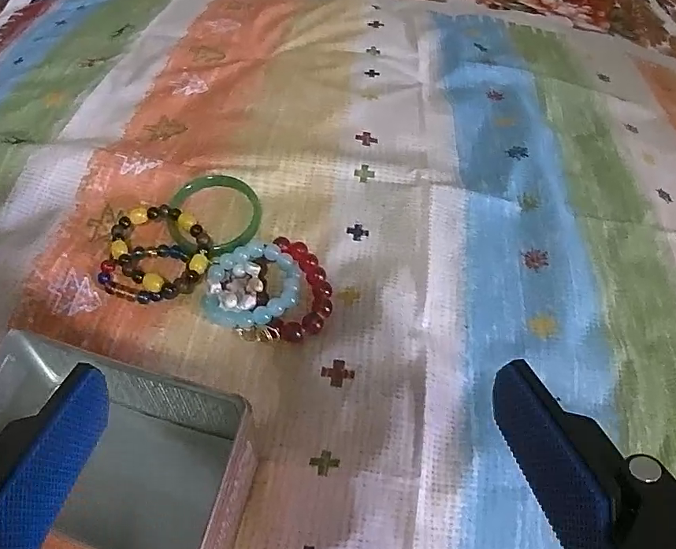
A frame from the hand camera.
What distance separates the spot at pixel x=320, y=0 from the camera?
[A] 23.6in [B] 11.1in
[A]
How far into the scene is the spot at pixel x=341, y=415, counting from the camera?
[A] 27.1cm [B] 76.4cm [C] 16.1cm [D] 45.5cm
[A]
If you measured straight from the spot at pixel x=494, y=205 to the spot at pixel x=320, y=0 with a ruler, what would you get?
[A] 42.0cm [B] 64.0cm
[A]
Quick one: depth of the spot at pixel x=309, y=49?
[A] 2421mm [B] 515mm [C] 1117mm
[B]
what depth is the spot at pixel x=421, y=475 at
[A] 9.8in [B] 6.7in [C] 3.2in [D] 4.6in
[A]
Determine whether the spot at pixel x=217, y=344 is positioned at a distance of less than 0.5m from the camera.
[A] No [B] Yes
[B]
